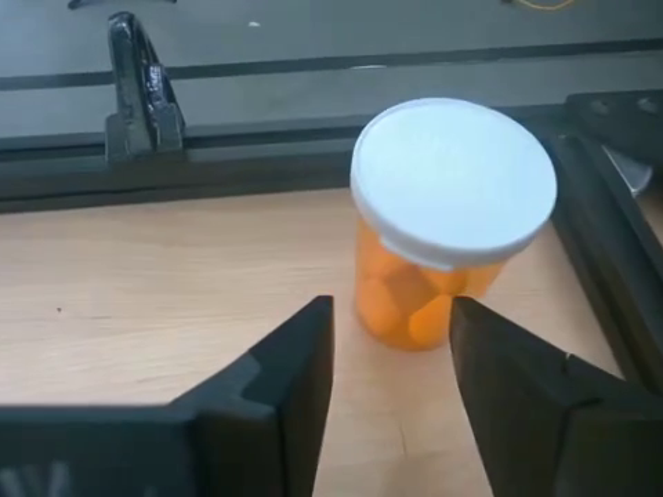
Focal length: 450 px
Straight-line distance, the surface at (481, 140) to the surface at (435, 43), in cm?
184 centimeters
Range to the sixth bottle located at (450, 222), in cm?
9 centimeters
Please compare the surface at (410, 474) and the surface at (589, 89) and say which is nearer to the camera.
the surface at (410, 474)
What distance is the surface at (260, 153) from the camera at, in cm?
16 centimeters
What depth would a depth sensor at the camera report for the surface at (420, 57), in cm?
167 centimeters
